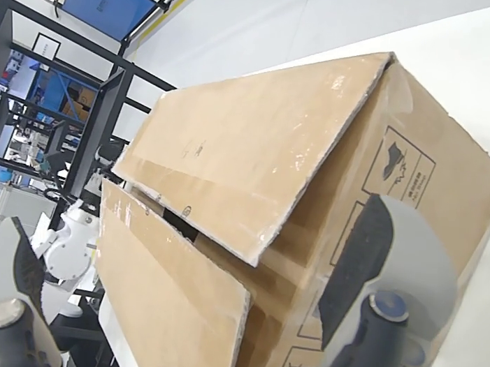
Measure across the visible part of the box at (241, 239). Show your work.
Actual size ~ 31.6 cm
Endpoints: (109, 299), (469, 137)
Apparent size = sqrt((469 - 109)**2 + (299 - 137)**2) = 395 px
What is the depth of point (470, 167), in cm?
20.2
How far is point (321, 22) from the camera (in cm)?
152.0
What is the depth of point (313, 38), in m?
1.535
